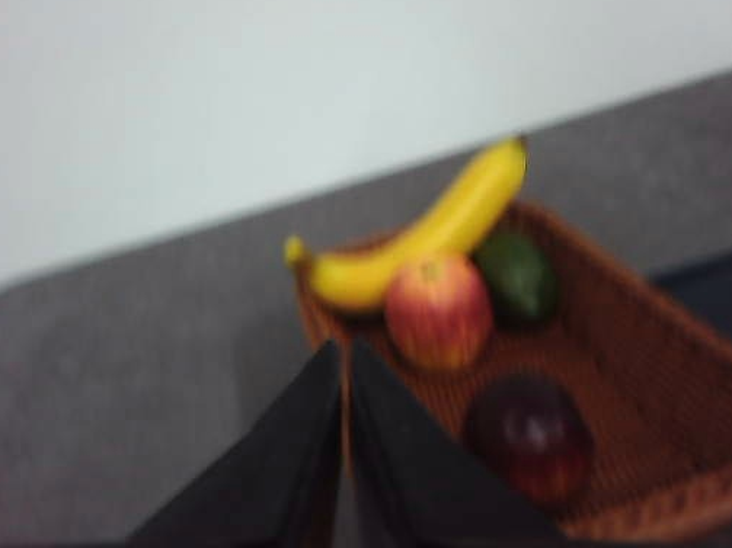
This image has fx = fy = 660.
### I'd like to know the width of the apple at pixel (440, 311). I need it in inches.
roughly 2.6 in

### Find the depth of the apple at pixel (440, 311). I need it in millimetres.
roughly 390 mm

